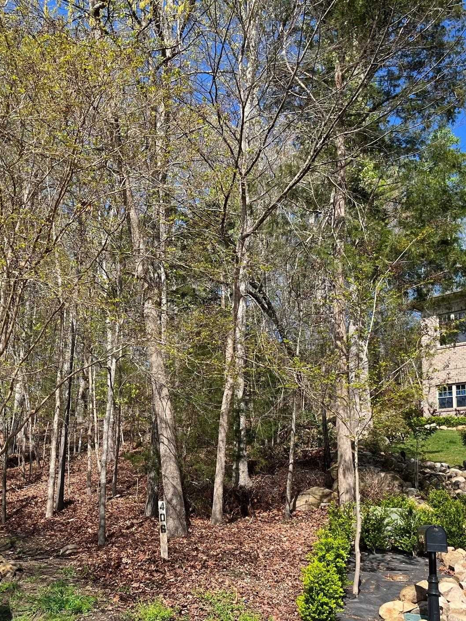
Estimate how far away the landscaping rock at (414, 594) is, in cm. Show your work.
Endpoints: (399, 593), (427, 593)
Real span ≈ 34.1 cm
Apparent span = 427 - 399 = 28 px
Focal length ≈ 550 px
Distance from the camera = focal length · real span / apparent span = 550 · 34.1 / 28 = 669.8 cm
